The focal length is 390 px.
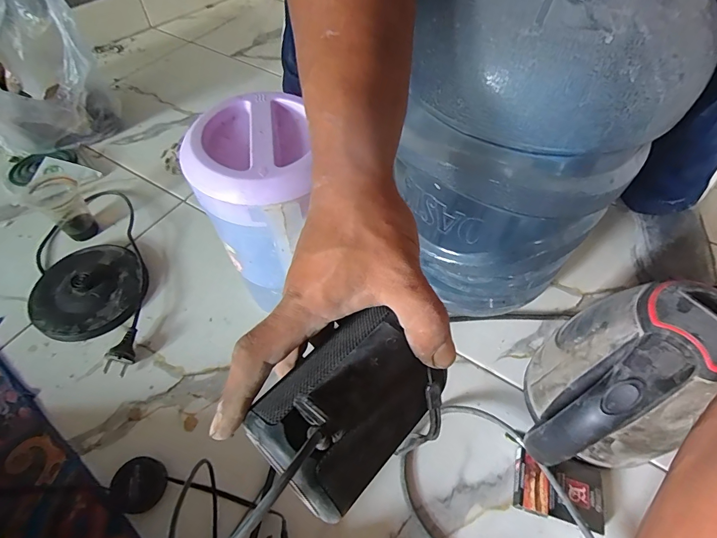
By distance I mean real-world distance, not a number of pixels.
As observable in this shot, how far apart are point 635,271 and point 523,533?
414mm

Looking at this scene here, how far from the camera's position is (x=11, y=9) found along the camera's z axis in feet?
2.132

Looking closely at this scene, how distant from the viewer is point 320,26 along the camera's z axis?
0.720 ft

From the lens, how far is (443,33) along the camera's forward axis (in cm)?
28.8

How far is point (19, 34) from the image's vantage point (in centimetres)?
66.2

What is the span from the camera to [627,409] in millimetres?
290

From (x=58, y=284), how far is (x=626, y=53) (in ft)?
2.297

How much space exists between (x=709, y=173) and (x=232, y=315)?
2.178 feet

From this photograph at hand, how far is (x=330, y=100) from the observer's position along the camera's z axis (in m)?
0.209

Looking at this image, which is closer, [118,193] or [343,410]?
[343,410]

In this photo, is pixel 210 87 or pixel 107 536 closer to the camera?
pixel 107 536

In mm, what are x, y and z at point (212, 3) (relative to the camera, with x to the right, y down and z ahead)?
(-405, -735, 1070)

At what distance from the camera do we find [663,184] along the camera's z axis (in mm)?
511

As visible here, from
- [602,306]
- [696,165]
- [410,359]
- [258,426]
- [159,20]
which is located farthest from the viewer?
[159,20]

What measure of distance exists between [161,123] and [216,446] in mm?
655

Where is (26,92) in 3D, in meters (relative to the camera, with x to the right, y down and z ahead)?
(-0.608, -0.323, 0.707)

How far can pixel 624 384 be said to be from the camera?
0.963ft

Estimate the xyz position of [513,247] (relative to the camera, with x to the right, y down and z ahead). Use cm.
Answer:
(16.4, -2.3, 41.0)

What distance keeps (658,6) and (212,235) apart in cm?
58.7

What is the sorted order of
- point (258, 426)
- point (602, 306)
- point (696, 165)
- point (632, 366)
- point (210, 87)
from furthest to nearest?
1. point (210, 87)
2. point (696, 165)
3. point (602, 306)
4. point (632, 366)
5. point (258, 426)

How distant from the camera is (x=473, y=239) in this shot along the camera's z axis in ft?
1.347

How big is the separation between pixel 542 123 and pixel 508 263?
7.07 inches

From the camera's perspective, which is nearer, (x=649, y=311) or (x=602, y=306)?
(x=649, y=311)
